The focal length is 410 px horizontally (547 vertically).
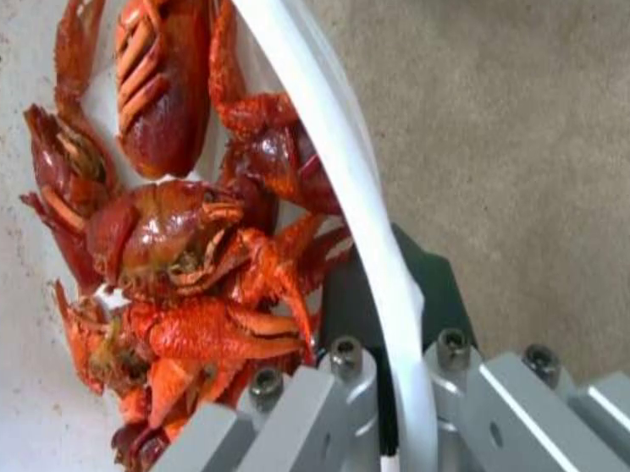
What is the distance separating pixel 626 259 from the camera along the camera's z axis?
0.591 meters

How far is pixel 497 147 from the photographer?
2.205ft

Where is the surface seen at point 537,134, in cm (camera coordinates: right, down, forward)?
(36.0, -12.4, 63.7)

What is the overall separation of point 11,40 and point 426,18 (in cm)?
65.3

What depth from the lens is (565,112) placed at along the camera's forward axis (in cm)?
61.2

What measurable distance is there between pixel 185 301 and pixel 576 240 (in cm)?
66.1

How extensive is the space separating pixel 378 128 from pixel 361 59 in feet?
0.348

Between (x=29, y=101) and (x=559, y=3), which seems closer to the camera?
(x=29, y=101)

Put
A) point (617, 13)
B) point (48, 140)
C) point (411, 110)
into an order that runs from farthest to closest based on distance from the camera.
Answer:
1. point (411, 110)
2. point (617, 13)
3. point (48, 140)

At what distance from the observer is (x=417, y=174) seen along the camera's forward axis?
2.462ft

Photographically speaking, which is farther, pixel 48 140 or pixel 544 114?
pixel 544 114

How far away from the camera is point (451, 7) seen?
0.676m

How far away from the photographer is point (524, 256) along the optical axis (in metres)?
0.672

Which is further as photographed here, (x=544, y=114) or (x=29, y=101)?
(x=544, y=114)

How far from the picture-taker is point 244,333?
0.494ft

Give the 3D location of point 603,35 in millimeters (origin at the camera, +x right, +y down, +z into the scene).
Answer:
(430, -223, 572)

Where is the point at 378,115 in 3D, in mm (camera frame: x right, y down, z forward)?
(121, -171, 768)

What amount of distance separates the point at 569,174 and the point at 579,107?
7.9cm

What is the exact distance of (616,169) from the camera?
1.921ft

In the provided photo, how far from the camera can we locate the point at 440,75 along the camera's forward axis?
70.4cm

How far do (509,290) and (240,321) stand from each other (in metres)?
0.654

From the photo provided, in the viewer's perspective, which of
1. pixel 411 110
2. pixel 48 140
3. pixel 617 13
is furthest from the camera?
pixel 411 110

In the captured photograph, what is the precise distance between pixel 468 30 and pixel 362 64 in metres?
0.198
